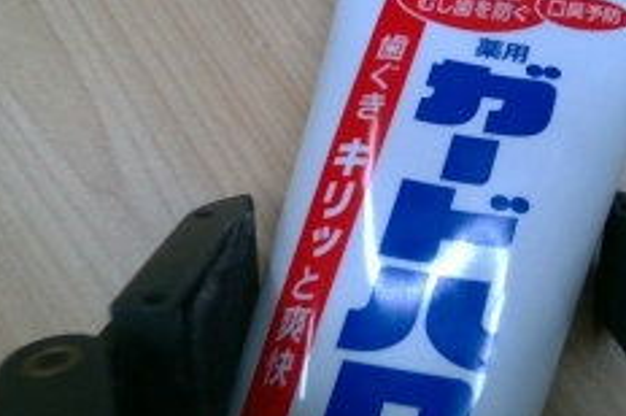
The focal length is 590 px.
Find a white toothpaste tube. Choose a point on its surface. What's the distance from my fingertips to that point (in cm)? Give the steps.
Where the fingertips would meet: at (425, 225), depth ≈ 11.2 cm
White toothpaste tube: at (443, 139), depth ≈ 8.1 cm
Ahead = object depth - fingertip depth = 8.1 - 11.2 = -3.1 cm
Right of the fingertips ≈ 0.0 cm
Down from the fingertips ≈ -1.4 cm
Straight-line distance = √(ahead² + right² + down²) = √((-3.1)² + 0.0² + (-1.4)²) = 3.4 cm
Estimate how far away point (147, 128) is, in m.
0.112
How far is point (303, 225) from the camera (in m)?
0.082
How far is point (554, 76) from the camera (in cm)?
8.2
